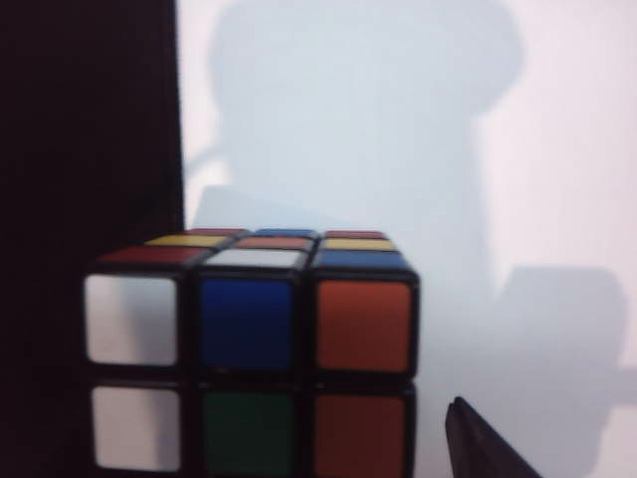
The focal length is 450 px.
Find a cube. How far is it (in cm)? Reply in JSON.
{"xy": [251, 301], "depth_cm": 7.4}
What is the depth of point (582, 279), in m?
0.131
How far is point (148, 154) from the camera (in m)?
0.127
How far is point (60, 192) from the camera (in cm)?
13.0
